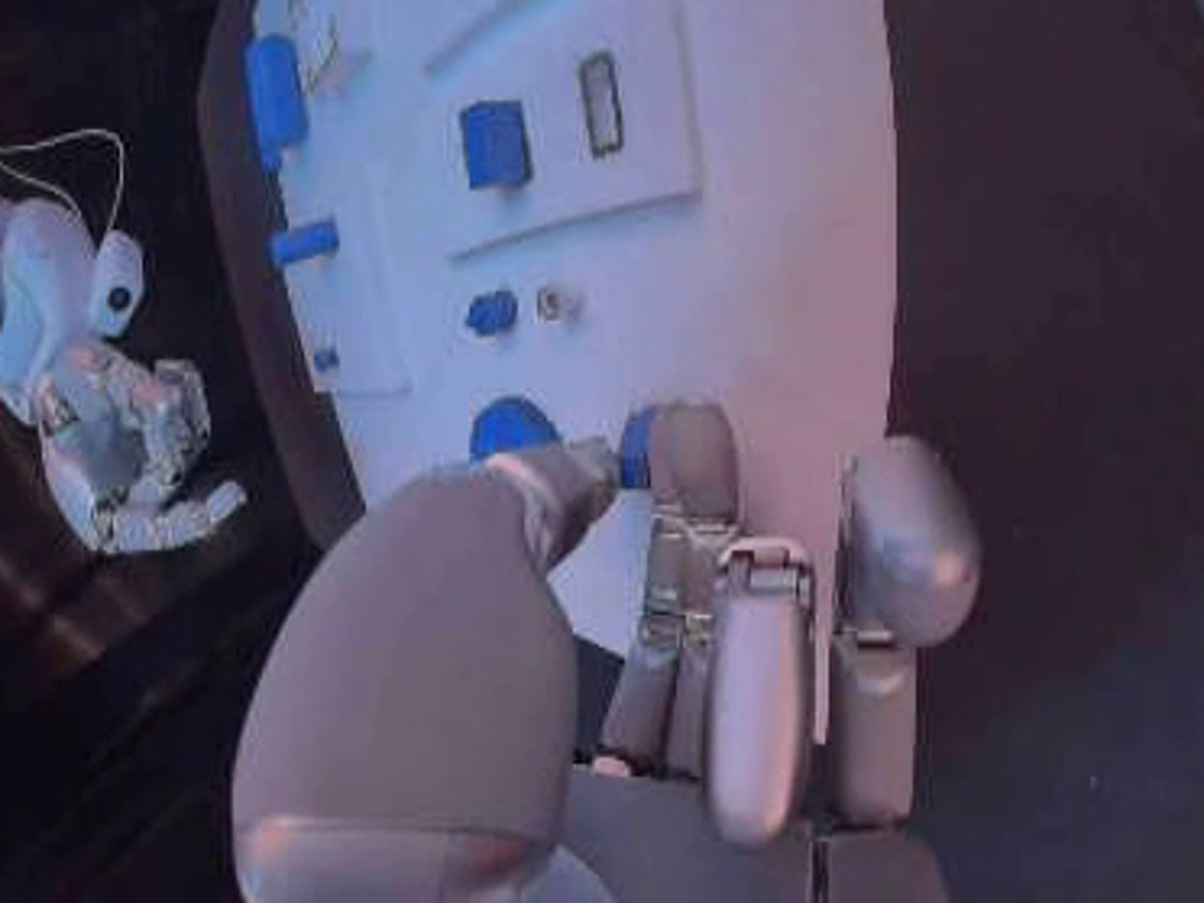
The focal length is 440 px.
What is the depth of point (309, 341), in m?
0.314
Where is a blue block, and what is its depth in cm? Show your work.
Location: (493, 131)
Endpoints: (490, 101), (500, 184)
Apparent size = sqrt((500 - 490)**2 + (184 - 101)**2) = 84 px
Real size ~ 2.4 cm
Depth = focal length * real size / apparent size = 440 * 2.4 / 84 = 12.6 cm
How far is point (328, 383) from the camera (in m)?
0.316
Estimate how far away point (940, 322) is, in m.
0.083
